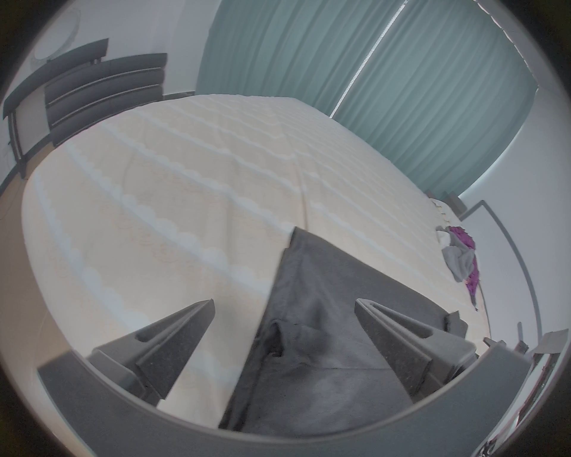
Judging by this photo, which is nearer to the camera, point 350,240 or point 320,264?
point 320,264

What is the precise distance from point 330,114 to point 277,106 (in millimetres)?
925

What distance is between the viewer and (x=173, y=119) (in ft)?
0.727

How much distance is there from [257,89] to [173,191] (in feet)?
5.737

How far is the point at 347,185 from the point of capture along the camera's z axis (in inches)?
12.99

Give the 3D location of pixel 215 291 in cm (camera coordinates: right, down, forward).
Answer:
(-5.6, 5.0, 11.3)

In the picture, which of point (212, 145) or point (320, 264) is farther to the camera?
point (212, 145)

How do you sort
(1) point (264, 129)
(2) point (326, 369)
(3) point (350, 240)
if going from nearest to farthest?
(2) point (326, 369)
(3) point (350, 240)
(1) point (264, 129)

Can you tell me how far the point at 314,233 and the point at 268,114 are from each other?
441 mm

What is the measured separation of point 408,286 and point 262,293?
0.272 metres

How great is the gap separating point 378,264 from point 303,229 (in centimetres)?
14.2

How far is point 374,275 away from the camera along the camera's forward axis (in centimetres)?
20.0

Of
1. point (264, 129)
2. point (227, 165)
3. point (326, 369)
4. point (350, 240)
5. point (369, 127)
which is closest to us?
point (326, 369)

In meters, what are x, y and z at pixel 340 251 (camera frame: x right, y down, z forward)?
(0.073, 0.030, 0.196)

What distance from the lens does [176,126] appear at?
21.3cm

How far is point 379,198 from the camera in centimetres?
38.3

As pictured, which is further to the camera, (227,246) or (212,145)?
(212,145)

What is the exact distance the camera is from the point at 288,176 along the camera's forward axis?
0.244 metres

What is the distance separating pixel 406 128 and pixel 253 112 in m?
1.469

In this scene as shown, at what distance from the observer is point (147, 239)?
10.7cm

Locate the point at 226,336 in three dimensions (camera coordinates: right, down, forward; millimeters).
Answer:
(-44, 81, 97)

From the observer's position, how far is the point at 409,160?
119.6 cm

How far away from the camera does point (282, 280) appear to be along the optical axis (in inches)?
5.55
